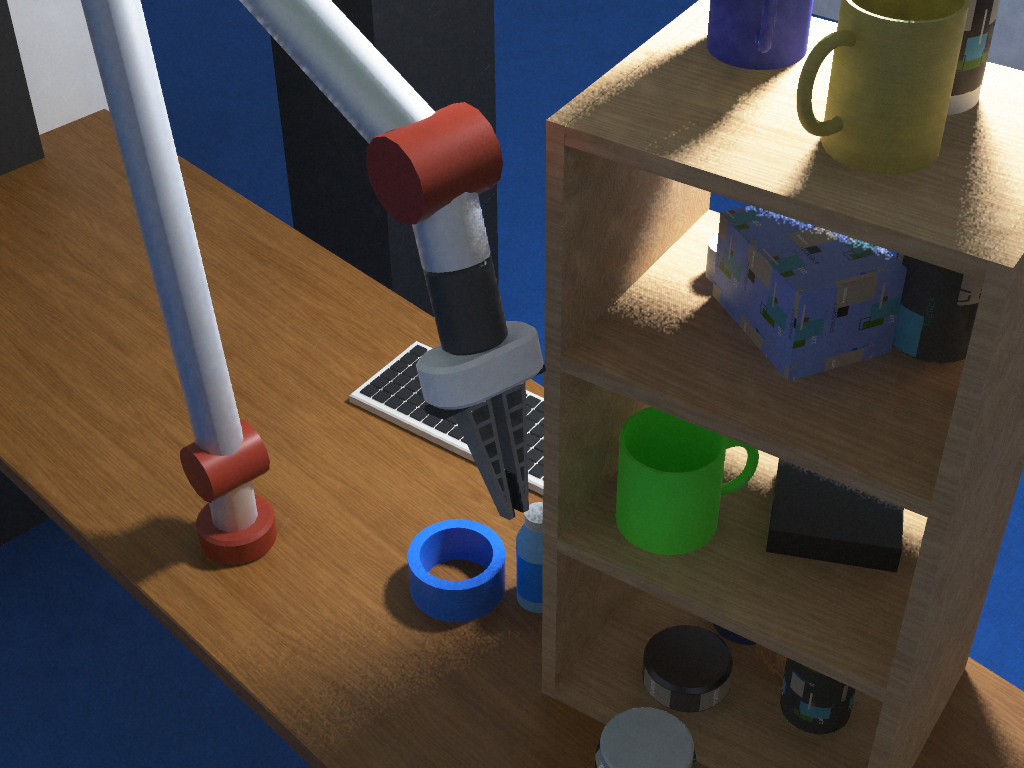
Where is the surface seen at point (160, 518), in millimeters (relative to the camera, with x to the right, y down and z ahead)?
(-388, 149, 1629)

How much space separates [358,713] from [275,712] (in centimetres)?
8.0

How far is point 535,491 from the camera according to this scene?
5.428ft

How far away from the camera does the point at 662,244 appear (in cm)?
126.1

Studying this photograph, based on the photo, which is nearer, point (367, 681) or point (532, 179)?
point (367, 681)

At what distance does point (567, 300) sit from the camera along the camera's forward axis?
113.8cm

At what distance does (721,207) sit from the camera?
3.329 m

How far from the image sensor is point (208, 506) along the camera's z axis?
1.593 metres

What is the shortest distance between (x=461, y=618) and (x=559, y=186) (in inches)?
23.21

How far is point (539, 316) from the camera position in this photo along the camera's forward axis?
3.018 m

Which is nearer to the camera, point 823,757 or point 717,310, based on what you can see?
point 717,310

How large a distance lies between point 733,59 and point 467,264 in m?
0.268

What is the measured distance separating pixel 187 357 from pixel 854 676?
69.1cm

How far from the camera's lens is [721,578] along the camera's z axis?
125.6 centimetres

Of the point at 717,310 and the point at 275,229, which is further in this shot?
the point at 275,229

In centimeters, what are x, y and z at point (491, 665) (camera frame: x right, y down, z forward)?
(-2.0, 28.0, 146.6)

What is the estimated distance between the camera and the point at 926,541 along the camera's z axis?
3.458 ft
